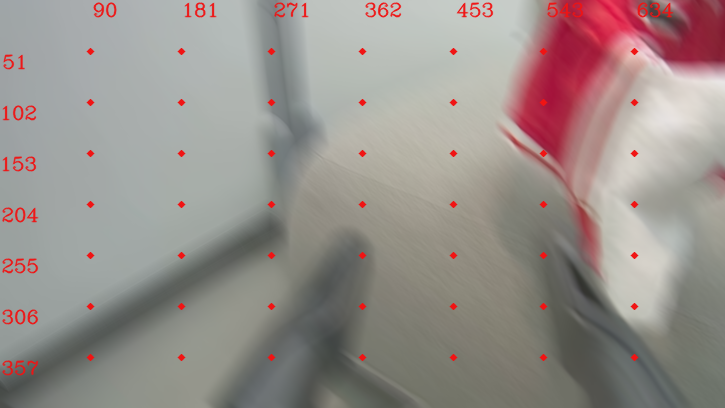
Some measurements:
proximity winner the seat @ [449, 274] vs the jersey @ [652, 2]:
the jersey
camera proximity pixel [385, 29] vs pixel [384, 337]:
pixel [384, 337]
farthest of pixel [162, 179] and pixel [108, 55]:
pixel [162, 179]
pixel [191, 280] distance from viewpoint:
76.2 centimeters
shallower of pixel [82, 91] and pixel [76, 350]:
pixel [82, 91]
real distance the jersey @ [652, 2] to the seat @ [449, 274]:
23.1 centimeters
